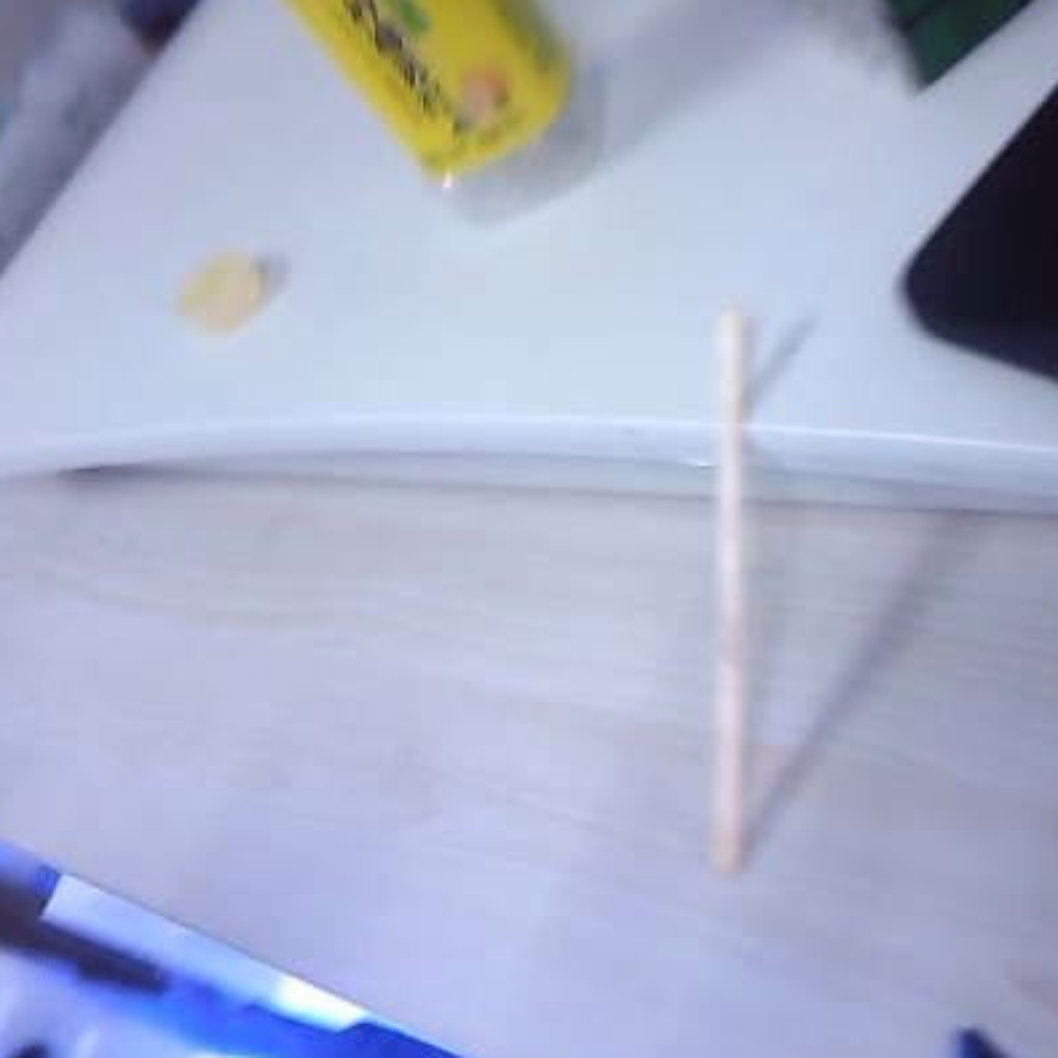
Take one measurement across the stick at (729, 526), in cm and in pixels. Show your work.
True size ≈ 14.1 cm
Edges: (728, 871), (731, 309)
Size in the image = √((731 - 728)² + (871 - 309)²) = 562 px
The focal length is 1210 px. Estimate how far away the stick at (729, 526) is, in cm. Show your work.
Depth = focal length · true size / size in the image = 1210 · 14.1 / 562 = 30.4 cm
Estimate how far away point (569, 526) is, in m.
0.396
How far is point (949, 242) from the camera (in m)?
0.276
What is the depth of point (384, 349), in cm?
39.8
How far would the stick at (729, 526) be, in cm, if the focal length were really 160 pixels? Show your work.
Depth = focal length · true size / size in the image = 160 · 14.1 / 562 = 4.0 cm
